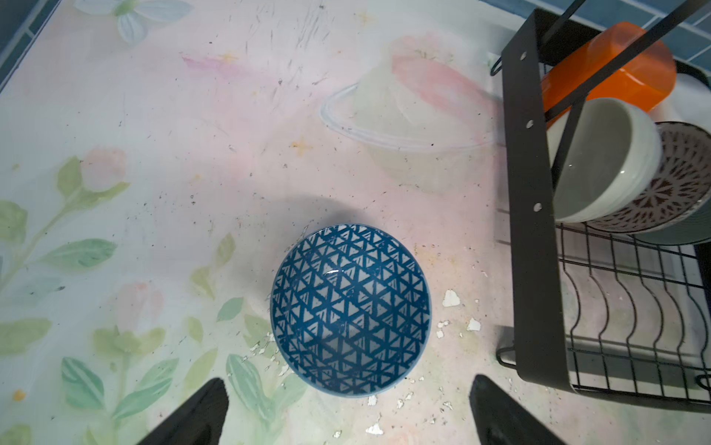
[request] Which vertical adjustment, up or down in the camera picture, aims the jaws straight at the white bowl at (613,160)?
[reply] up
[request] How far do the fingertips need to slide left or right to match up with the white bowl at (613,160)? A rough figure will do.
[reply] right by 23 centimeters
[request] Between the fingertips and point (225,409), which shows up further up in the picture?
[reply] the fingertips
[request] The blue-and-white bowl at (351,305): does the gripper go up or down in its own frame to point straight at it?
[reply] down
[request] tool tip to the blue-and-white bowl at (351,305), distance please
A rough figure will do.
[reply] 13 centimeters
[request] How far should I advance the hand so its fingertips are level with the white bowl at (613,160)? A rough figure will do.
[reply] 16 centimeters
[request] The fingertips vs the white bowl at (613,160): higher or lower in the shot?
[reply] lower
